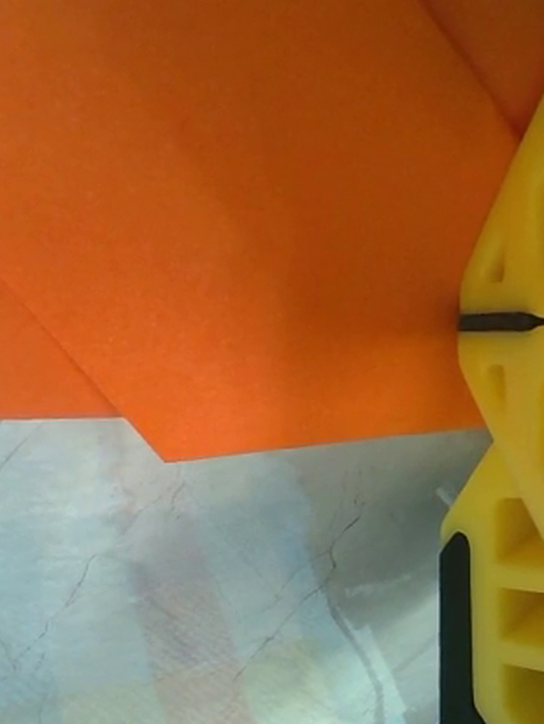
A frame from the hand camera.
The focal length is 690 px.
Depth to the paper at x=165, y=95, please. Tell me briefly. Depth: 57mm.
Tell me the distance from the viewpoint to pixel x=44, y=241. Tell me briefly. Maybe 62mm.
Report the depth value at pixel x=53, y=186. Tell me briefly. About 59mm from the camera.
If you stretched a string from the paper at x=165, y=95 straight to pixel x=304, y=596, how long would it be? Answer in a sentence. That's roughly 124mm.
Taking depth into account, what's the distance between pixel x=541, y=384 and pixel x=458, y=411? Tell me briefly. About 38mm.
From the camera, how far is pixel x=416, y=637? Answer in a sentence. That's 210mm.
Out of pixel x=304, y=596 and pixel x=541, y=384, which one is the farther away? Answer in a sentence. It's pixel x=304, y=596.
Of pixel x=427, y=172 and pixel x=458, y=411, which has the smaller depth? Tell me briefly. pixel x=427, y=172
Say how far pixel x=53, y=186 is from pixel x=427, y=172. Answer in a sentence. They're about 38mm apart.
